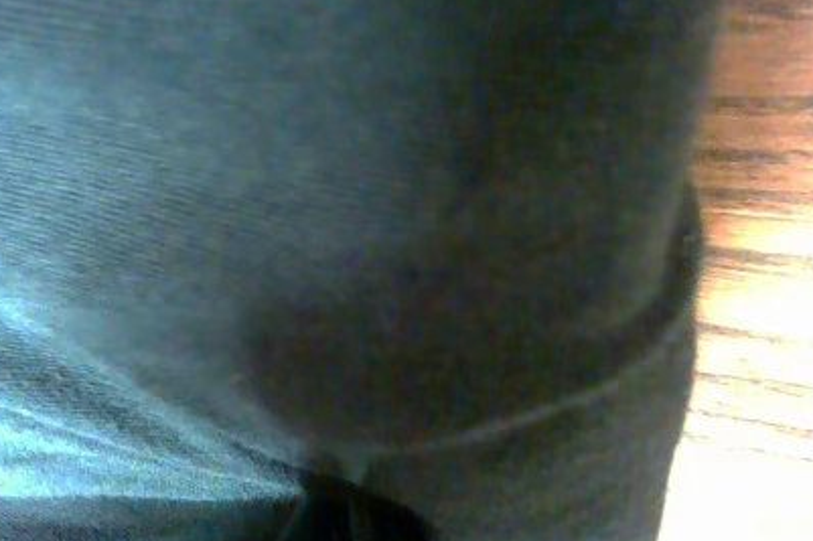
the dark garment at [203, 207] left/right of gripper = left
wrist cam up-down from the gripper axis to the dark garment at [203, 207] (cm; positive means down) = -5
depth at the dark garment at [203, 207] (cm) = 7
